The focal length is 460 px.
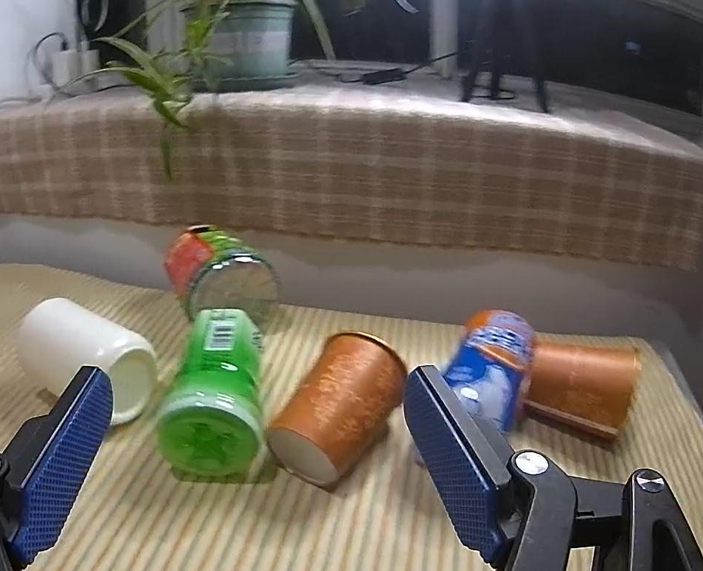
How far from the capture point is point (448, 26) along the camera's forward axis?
0.98 meters

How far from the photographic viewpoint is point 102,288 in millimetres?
448

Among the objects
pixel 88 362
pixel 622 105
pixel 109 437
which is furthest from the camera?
pixel 622 105

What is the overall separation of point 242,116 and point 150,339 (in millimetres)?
228

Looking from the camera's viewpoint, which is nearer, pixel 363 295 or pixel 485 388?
pixel 485 388

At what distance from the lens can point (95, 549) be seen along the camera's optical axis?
0.654 ft

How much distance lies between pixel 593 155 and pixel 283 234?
32.6 cm

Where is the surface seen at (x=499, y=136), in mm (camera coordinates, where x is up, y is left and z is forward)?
(132, -141, 389)

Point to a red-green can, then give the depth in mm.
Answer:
(223, 268), 351 mm

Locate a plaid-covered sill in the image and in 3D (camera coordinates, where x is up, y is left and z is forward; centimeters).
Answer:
(341,172), at (10.5, 0.7, 41.7)

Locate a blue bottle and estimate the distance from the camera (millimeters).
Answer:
(487, 367), 287 millimeters

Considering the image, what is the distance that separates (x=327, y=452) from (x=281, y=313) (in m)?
0.21

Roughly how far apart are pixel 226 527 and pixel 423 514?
0.12 metres

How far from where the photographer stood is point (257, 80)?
50.0 centimetres

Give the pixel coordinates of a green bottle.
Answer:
(215, 395)

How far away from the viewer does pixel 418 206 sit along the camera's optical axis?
0.43 m

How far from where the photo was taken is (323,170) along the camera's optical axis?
41.7cm

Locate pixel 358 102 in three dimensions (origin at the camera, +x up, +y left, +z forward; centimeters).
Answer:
(17.1, -1.1, 40.5)

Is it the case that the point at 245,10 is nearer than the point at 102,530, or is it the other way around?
the point at 102,530

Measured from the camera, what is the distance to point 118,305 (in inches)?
16.61

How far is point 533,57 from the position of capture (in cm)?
44.4

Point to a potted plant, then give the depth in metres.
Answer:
(246, 34), 0.471 metres
